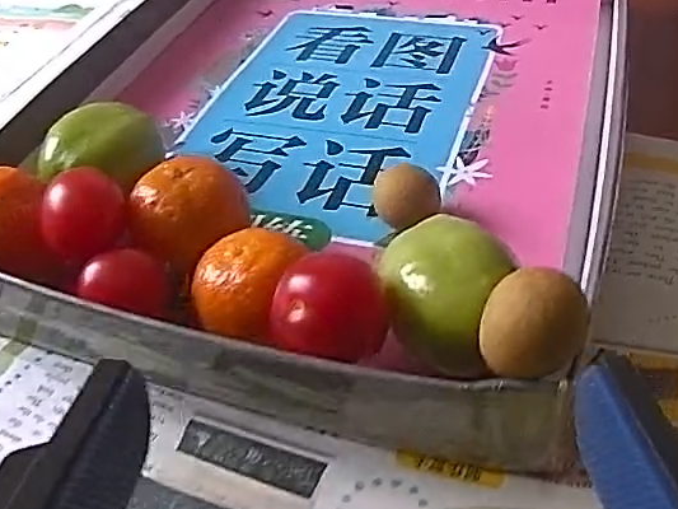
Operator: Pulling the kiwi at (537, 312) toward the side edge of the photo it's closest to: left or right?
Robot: right
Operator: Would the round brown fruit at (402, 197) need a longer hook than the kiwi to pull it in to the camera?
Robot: yes
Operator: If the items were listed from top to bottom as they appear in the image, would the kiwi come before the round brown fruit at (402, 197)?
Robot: no
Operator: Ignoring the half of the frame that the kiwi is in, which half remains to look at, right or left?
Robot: left
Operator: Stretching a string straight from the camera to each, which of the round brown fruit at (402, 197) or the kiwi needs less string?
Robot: the kiwi
